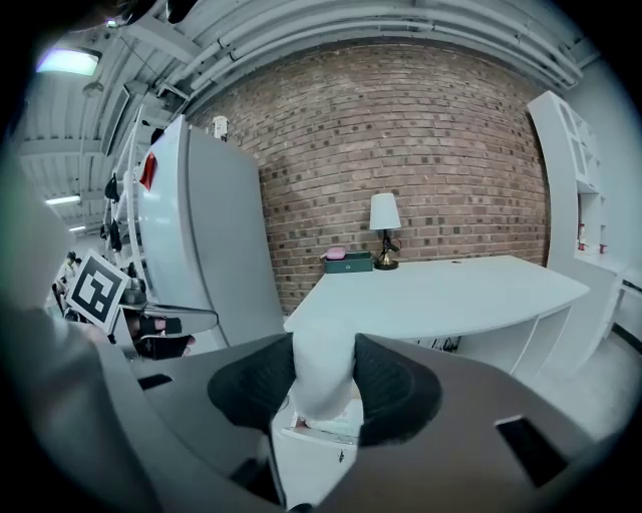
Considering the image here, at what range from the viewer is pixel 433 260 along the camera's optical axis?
0.851 m

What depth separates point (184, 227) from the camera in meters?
0.441

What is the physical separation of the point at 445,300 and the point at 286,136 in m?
1.293

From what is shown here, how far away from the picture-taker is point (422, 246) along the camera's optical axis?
0.852 meters

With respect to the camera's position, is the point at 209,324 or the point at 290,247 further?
the point at 290,247

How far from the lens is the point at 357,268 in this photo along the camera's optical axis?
2.644 feet

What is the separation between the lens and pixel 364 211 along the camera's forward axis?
0.888 metres

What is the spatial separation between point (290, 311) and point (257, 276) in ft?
1.495

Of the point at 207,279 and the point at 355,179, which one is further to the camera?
the point at 355,179

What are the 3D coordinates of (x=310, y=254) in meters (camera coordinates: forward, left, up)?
(1.023, 0.095, 0.018)

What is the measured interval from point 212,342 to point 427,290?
36.52 inches

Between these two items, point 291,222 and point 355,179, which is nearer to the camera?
point 355,179

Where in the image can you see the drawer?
[323, 430]

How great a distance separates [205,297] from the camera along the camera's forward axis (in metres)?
0.513

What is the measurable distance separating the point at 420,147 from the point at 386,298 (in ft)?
3.051

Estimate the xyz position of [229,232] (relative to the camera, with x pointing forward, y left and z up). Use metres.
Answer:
(0.673, 0.469, 0.122)

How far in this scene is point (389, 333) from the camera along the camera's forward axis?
34.3 centimetres

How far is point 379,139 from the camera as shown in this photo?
77.1cm
